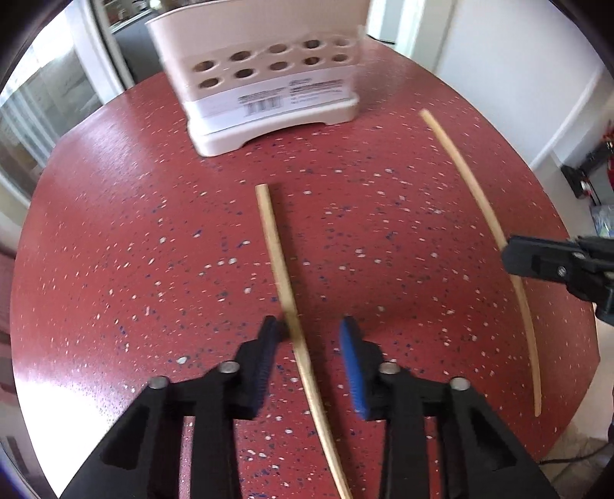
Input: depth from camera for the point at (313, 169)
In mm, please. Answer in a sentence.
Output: The distance between the lens and the point at (313, 169) is 167 millimeters.
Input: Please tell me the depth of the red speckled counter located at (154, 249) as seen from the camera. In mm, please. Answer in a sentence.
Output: The red speckled counter located at (154, 249) is at a depth of 144 millimeters.
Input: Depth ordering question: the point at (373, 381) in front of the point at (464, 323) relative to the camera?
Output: Yes.
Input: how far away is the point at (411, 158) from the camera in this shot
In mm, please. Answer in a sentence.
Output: The range from the camera to the point at (411, 158) is 174 millimeters.
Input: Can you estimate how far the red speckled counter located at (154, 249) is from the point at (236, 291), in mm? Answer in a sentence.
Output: The point at (236, 291) and the red speckled counter located at (154, 249) are 75 millimeters apart.
